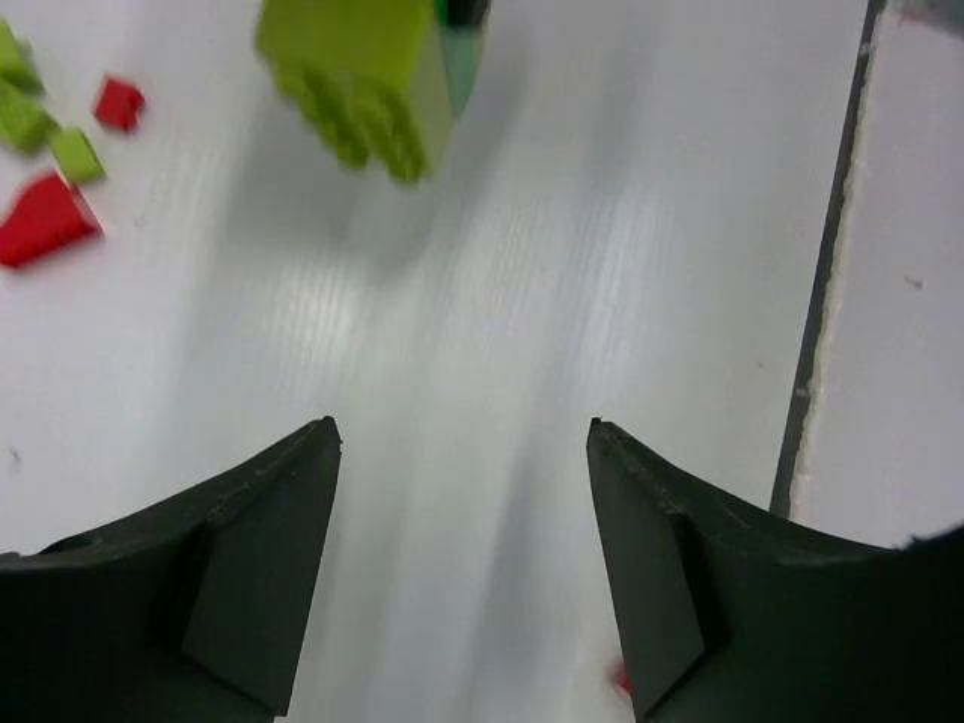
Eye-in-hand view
Operator: If this photo were flipped top to bottom, which half would the green end brick located at [71, 149] appear in, left or right? Answer in JSON.
Robot: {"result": "left"}
Operator: Suppose the gripper grabbed at its current spot and missed the green lego located at [32, 83]; from the camera's view, was the green lego located at [32, 83] to the left or right of the miss? Answer in JSON.
Robot: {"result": "left"}
Operator: To extend this photo's scene beyond the gripper, continuing away from the green lego located at [32, 83], should I add canvas on the left or right edge? Answer in JSON.
Robot: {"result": "right"}
